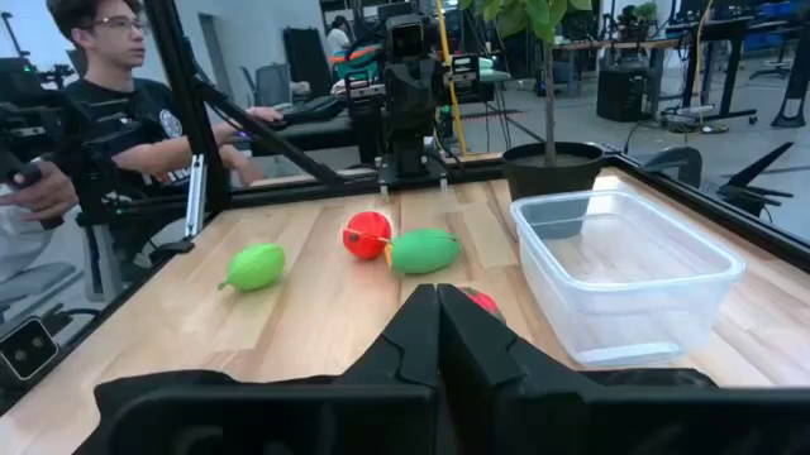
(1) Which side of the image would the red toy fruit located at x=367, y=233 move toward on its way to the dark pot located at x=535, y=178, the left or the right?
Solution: right
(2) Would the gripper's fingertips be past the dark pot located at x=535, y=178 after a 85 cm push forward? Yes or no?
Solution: yes
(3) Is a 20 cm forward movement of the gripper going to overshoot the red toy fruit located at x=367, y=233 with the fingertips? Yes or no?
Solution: no
